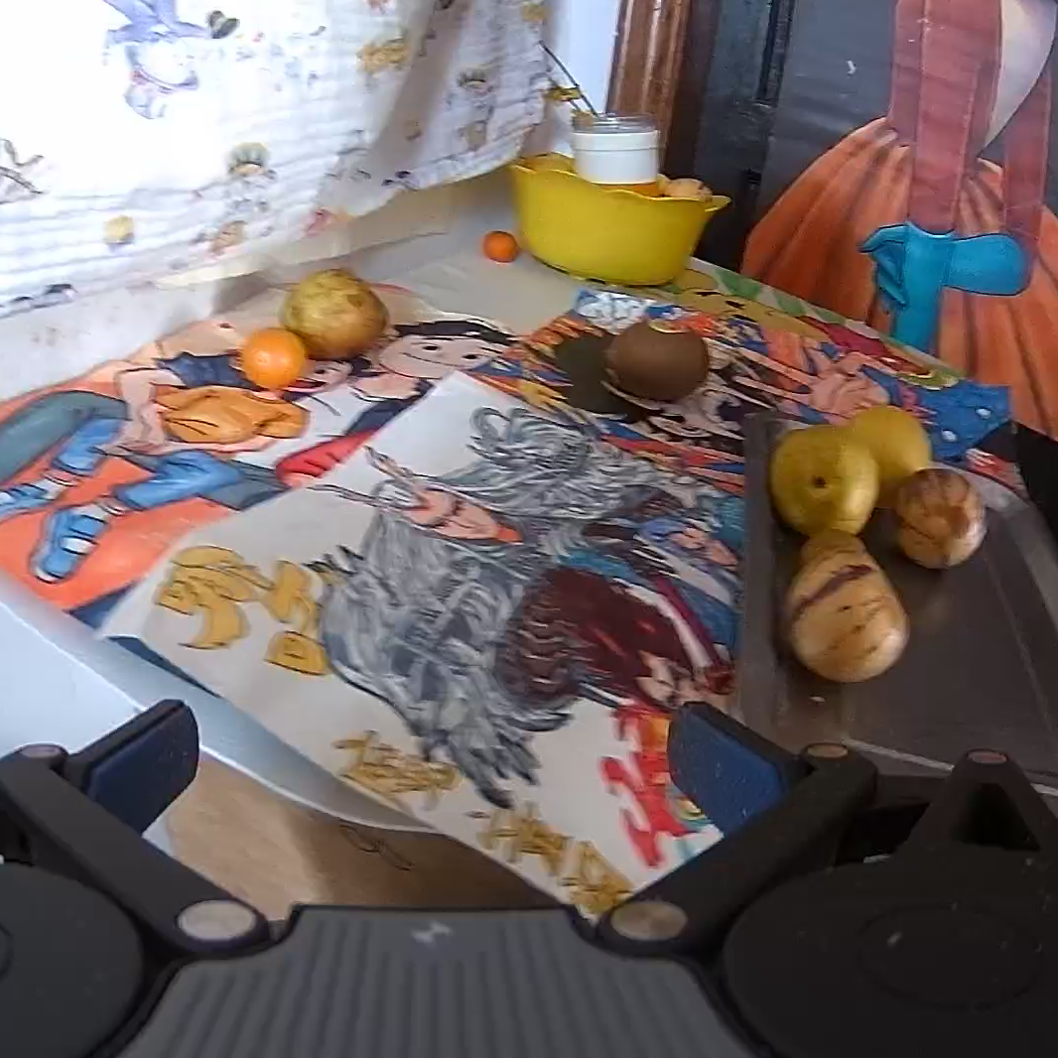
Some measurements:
In the real world, how wide is the small orange seen at [275, 352] in centimetres?
3.4 cm
need distance the small orange seen at [275, 352] to the yellow bowl seen at [595, 231]
Answer in centimetres.
37.0 cm
